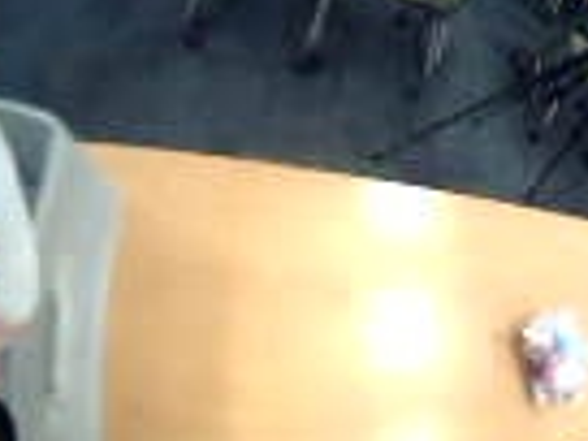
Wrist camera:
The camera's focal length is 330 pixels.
The distance from the camera to the surface at [378, 261] is 40.1 cm.
The estimated depth of the surface at [369, 10] from the camera is 153.8 cm.
Taking depth into account, the surface at [369, 10] and the surface at [348, 404] are 180.9 cm apart.
The range from the camera to the surface at [365, 391] is 34.9 cm.
The real-world distance between the surface at [365, 391] and the surface at [322, 101] is approximately 115.7 cm.
The camera depth at the surface at [443, 412] is 35.1 cm.
The estimated depth of the surface at [348, 404] from the camera is 34.1 cm.
The distance from the camera to the surface at [317, 88] comes out to 130.4 cm.
